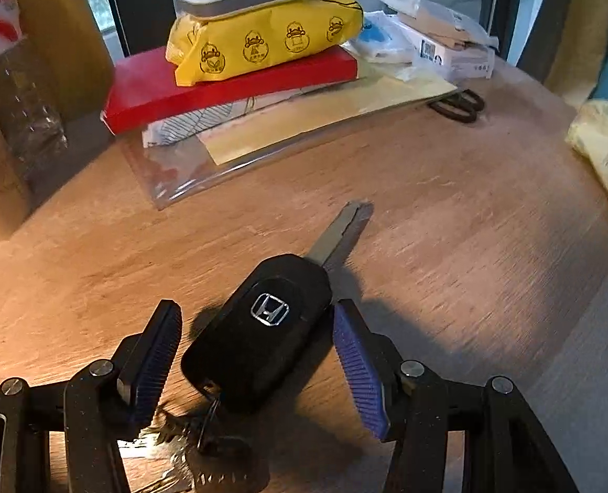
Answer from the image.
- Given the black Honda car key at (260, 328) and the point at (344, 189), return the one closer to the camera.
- the black Honda car key at (260, 328)
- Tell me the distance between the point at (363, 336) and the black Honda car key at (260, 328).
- 3.8 centimeters
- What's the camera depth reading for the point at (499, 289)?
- 13.8 centimeters
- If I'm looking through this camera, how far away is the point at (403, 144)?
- 19.7 centimeters
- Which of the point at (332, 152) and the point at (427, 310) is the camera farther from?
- the point at (332, 152)
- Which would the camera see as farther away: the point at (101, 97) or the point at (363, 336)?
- the point at (101, 97)
